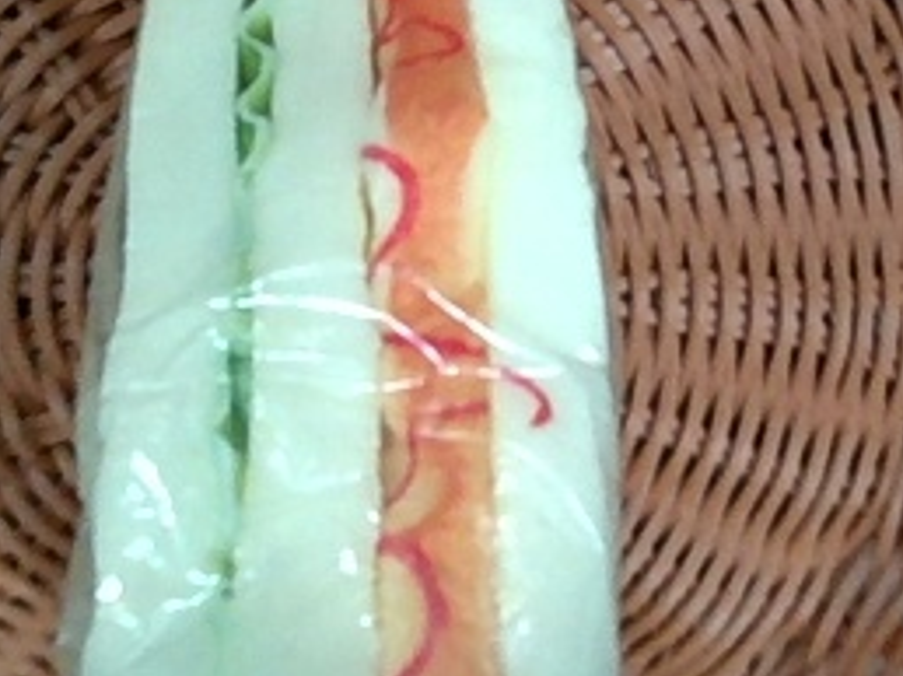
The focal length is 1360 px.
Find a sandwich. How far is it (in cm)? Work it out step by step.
Position in the image: (355, 355)
Endpoints: (85, 423), (614, 423)
Apparent span = 614 - 85 = 529 px
Actual span ≈ 4.7 cm
Depth = focal length * actual span / apparent span = 1360 * 4.7 / 529 = 12.1 cm
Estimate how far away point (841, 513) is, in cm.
23.4
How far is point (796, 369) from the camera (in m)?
0.228
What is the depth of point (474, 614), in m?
0.115
